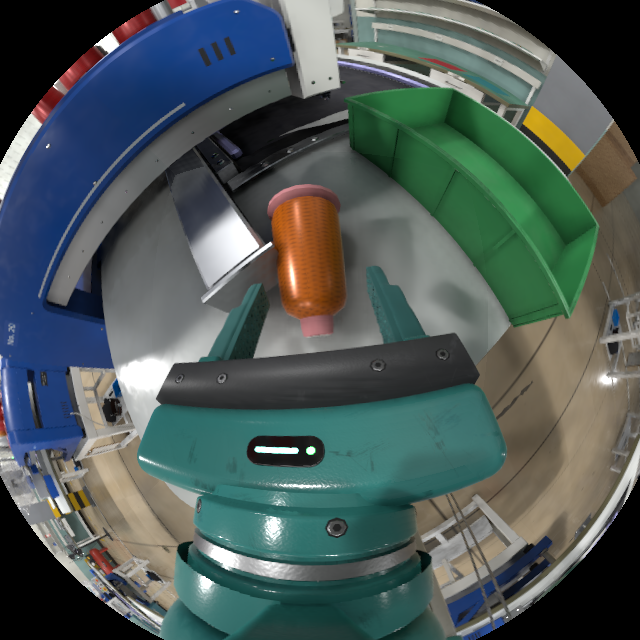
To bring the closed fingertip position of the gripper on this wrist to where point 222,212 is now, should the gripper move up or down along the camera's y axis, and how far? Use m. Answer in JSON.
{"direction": "up", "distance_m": 0.071}

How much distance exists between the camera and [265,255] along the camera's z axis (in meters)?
0.15

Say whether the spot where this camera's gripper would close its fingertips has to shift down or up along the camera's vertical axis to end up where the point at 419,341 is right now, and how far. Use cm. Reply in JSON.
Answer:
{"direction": "down", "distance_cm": 3.1}

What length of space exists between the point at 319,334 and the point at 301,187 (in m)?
0.11

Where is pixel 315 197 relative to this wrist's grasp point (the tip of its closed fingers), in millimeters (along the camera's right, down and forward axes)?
(0, -71, -3)

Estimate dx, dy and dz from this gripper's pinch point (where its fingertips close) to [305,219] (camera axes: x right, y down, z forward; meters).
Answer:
(-0.007, -0.049, -0.007)

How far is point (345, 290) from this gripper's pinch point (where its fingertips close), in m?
0.02

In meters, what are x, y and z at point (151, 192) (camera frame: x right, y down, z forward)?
(-0.332, -0.251, 0.276)

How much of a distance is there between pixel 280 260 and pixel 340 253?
1.78 inches

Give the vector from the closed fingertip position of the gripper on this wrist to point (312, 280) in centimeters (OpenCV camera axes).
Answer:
(-0.2, -0.2, -1.0)

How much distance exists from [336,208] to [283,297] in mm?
93

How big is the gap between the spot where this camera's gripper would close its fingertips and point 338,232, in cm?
4.9

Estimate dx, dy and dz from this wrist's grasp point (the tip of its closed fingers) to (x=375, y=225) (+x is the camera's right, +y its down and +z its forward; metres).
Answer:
(0.060, -0.072, 0.047)

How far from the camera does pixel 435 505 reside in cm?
83.3

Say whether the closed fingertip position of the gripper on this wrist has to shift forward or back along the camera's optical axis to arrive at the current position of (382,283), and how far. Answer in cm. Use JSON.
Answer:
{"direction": "back", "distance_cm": 3.2}

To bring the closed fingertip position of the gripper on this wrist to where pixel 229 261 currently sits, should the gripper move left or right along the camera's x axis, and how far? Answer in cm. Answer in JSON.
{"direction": "left", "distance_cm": 6.5}

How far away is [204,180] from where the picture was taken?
175 mm

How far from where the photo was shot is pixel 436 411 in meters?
0.04

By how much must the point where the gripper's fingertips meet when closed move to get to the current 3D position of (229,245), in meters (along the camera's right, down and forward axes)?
(-0.068, -0.035, 0.001)

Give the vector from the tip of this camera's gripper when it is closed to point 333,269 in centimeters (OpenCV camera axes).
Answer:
(1.3, -1.1, -0.4)
